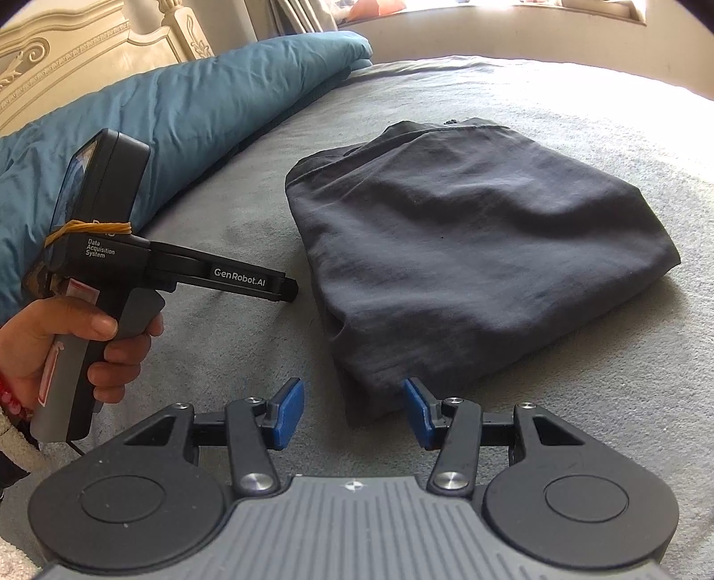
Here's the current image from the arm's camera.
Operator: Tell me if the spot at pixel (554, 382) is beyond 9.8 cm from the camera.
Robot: yes
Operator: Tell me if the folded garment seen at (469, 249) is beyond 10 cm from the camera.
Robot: yes
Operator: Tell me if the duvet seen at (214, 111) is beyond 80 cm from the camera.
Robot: no
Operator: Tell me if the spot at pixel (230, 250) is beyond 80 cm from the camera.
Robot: no
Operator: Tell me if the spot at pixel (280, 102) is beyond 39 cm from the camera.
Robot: yes
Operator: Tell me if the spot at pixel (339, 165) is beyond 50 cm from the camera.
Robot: no
